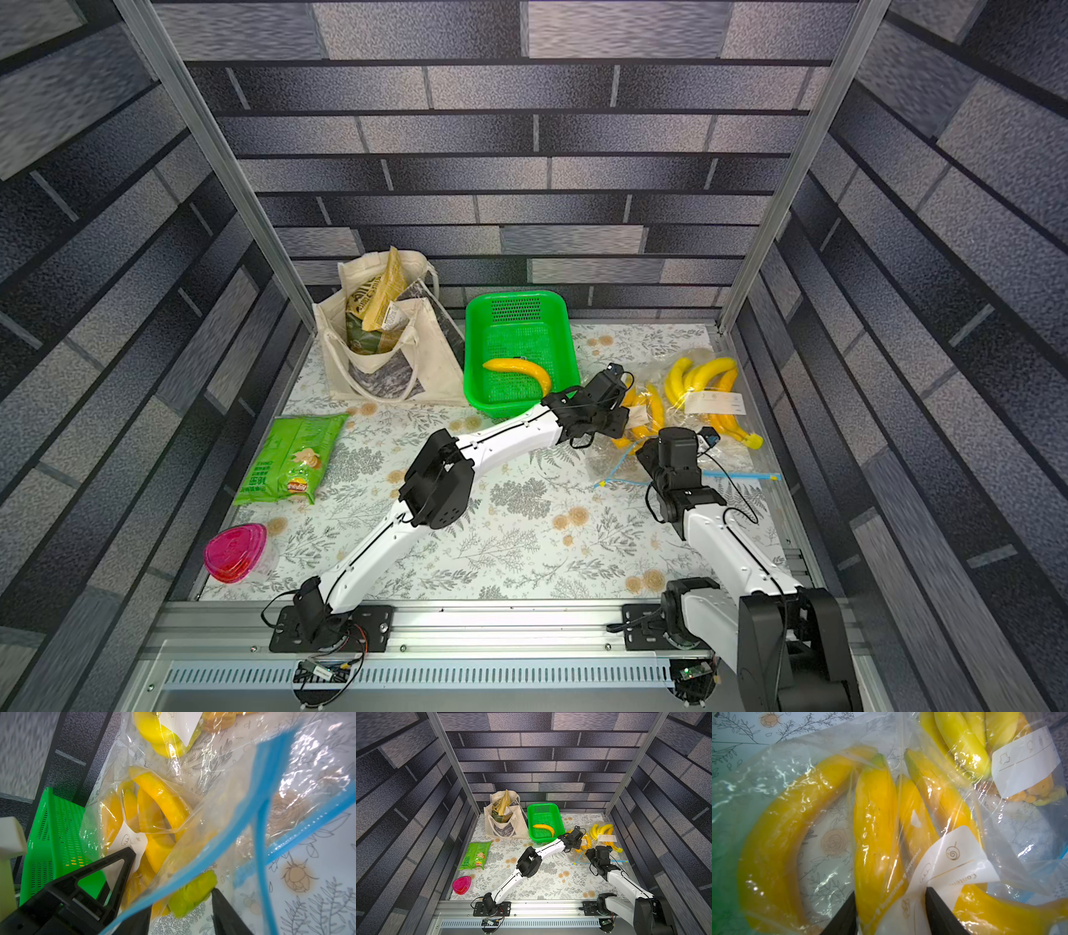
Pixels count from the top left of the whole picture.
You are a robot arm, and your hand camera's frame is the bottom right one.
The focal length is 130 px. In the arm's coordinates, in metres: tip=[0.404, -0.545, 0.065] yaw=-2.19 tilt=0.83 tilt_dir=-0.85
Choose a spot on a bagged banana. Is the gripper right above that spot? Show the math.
Bagged banana: pixel (875, 828)
Spot straight below the gripper: (882, 886)
Gap right in the picture ≈ -0.017 m
Gap up in the picture ≈ 0.042 m
Picture right, in the arm's axes = (cos(yaw), sin(yaw)) = (cos(-2.19), sin(-2.19)) = (-0.580, -0.814)
Picture up, in the arm's axes = (-sin(yaw), cos(yaw)) = (0.814, -0.580)
Move = gap right × picture right + gap up × picture up = -0.017 × (-0.580, -0.814) + 0.042 × (0.814, -0.580) = (0.044, -0.011) m
Target = tip + move = (0.404, -0.545) + (0.044, -0.011) = (0.448, -0.556) m
Length of the move = √(0.044² + (-0.011)²) = 0.045 m
Lined up (within 0.02 m)? 0.045 ≥ 0.02, so no
